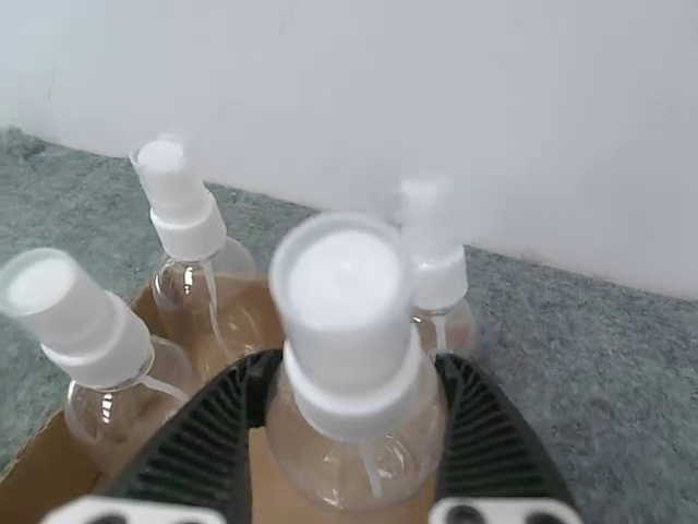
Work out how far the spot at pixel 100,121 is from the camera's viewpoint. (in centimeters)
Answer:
38.6 centimeters
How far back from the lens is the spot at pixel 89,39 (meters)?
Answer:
0.337 meters
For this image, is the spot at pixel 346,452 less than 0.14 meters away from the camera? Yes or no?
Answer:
yes
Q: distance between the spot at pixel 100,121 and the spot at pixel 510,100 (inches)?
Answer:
12.1 inches
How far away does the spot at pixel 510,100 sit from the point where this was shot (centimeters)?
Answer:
27.7 centimeters
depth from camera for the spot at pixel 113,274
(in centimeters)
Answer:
31.6 centimeters
